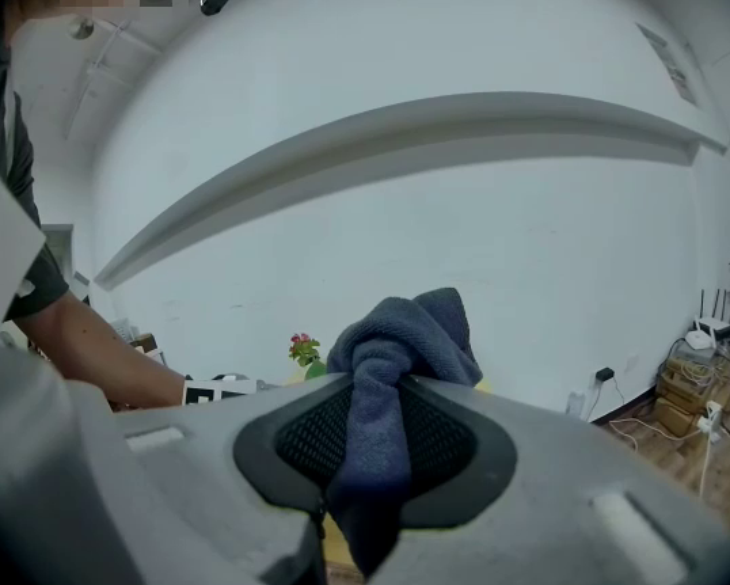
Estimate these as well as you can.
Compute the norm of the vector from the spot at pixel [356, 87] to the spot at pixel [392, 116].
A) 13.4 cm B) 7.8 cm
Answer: A)
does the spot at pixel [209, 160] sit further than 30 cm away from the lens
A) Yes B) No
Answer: A)
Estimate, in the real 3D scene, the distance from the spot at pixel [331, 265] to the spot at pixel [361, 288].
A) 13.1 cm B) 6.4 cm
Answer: A)
